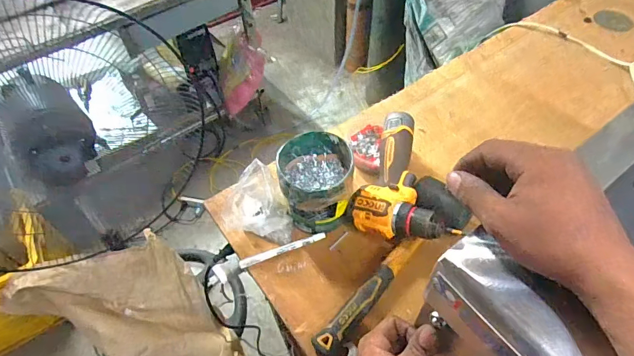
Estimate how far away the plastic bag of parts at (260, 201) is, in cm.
62.9
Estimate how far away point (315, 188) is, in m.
0.579
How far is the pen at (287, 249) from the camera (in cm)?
63.4
